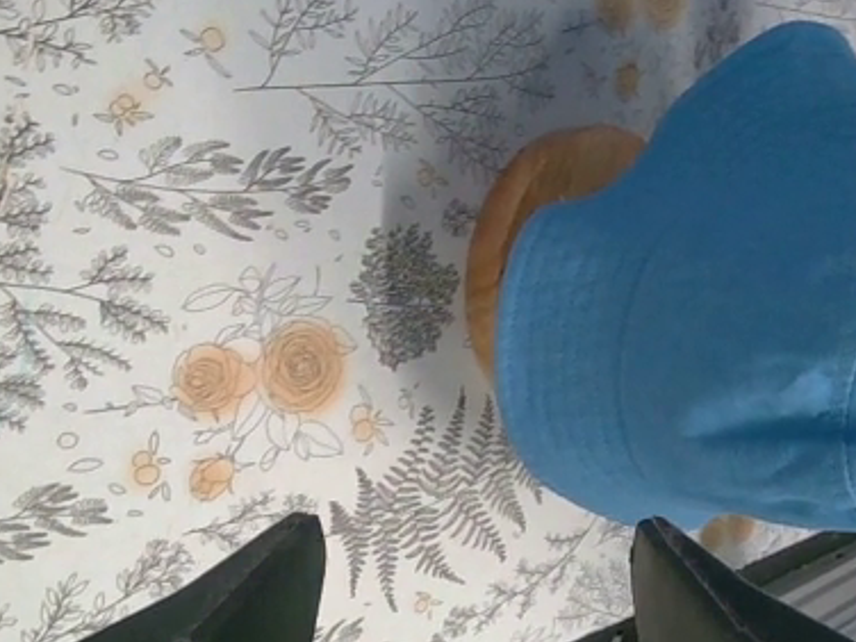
the blue hat seen at (816,319) horizontal side vs hand	Right
the blue hat seen at (816,319) ahead of fingertips along the tool axis	121 mm
